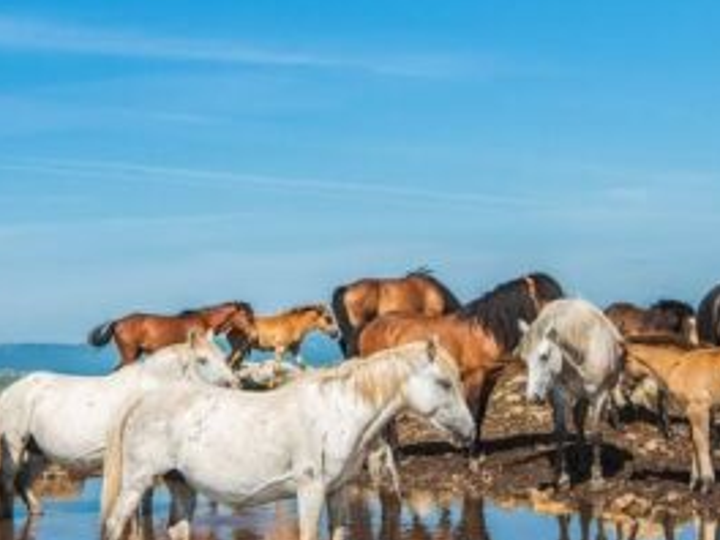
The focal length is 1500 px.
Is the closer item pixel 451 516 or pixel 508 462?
pixel 451 516

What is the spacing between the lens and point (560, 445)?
20392mm

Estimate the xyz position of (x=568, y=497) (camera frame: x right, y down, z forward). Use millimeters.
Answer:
(2814, 3067, 20087)

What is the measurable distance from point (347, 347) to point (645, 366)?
12.7 meters

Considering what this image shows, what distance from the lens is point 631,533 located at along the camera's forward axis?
1700cm

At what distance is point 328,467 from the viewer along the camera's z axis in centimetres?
1459

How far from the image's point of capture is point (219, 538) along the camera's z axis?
59.5ft

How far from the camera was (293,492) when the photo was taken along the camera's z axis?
14.9 metres

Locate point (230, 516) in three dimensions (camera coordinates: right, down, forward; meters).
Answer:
(-1.77, 3.39, 20.79)

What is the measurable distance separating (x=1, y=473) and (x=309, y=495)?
22.9 ft

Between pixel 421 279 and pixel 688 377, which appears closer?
pixel 688 377

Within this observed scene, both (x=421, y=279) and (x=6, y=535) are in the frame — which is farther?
(x=421, y=279)

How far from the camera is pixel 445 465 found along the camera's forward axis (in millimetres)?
24538

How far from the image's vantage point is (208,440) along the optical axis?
47.9 ft

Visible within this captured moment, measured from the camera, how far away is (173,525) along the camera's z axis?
15726 millimetres

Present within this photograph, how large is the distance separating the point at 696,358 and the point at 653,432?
16.7 feet

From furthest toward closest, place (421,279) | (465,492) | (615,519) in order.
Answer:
(421,279)
(465,492)
(615,519)

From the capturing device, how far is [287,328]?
130 ft

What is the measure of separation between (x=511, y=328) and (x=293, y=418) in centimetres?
989

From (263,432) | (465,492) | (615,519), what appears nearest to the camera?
(263,432)

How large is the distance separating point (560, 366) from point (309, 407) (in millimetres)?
5979

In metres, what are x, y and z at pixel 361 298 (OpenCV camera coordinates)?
(0.05, 0.62, 32.24)

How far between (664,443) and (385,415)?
9.22 metres
